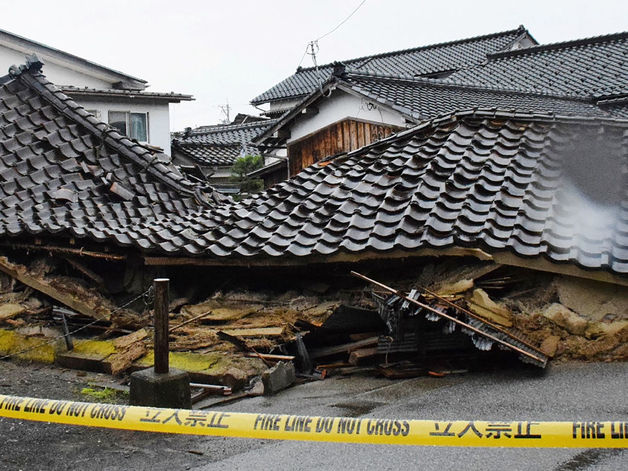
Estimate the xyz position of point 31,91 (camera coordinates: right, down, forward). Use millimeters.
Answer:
(-4836, -2471, 14041)

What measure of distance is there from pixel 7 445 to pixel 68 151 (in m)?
7.75

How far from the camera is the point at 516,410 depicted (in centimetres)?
646

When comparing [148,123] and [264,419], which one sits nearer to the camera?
[264,419]

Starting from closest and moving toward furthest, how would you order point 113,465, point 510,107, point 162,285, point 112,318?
point 113,465 → point 162,285 → point 112,318 → point 510,107

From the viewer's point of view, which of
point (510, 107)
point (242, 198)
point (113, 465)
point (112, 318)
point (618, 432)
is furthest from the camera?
point (510, 107)

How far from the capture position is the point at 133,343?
29.3 ft

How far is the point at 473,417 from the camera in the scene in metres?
6.33

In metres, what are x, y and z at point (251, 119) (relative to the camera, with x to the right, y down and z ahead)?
(-3.00, -5.57, 39.44)

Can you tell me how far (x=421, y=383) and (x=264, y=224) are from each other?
304 cm

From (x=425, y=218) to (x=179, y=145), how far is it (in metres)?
20.8

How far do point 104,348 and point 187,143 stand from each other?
74.9 ft

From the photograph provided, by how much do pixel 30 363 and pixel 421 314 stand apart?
4.22 metres

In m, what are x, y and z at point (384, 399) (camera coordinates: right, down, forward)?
(0.59, 1.36, 7.09)

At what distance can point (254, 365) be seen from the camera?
802 centimetres

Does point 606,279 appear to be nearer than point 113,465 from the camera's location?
No

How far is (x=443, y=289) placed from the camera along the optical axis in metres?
8.17

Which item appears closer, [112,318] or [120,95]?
[112,318]

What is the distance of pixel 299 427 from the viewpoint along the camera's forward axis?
3851mm

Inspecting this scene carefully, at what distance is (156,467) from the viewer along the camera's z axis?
5.36 meters

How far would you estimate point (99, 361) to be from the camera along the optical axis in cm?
857

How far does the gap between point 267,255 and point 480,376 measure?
8.62 feet

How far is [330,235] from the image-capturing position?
8913 millimetres
